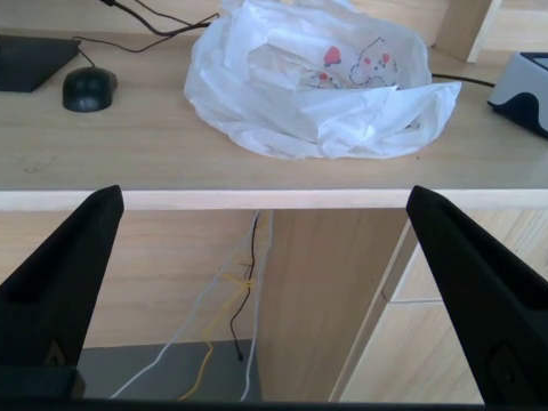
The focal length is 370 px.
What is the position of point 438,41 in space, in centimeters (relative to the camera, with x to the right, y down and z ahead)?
(31.6, -31.7, 76.1)

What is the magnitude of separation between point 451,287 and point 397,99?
0.567ft

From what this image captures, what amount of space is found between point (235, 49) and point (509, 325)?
0.385 m

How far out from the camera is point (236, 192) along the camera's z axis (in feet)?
0.945

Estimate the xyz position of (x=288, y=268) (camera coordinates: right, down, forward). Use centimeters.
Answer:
(2.6, 13.2, 77.4)

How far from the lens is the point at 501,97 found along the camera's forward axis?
49.1 centimetres

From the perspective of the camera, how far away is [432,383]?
1.746 ft

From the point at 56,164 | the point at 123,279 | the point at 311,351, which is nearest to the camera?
the point at 56,164

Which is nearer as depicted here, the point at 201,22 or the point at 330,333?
the point at 330,333

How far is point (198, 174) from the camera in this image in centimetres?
30.4

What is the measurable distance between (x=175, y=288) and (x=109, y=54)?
650mm

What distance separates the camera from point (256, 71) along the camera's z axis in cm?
50.7

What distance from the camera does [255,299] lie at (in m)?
1.051

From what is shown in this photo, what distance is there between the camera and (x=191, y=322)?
43.05 inches

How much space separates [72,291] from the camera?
0.085m

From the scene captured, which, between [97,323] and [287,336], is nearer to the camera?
[287,336]

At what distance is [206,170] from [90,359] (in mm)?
1038

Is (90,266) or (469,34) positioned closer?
(90,266)

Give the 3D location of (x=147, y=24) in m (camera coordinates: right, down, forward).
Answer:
(-0.211, -0.301, 0.609)

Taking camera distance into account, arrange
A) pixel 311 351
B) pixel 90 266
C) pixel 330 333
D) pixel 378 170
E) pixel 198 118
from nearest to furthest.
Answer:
pixel 90 266 < pixel 378 170 < pixel 198 118 < pixel 330 333 < pixel 311 351

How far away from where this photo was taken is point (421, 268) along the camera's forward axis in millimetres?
394

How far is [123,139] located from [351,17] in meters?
0.341

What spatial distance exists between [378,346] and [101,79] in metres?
0.446
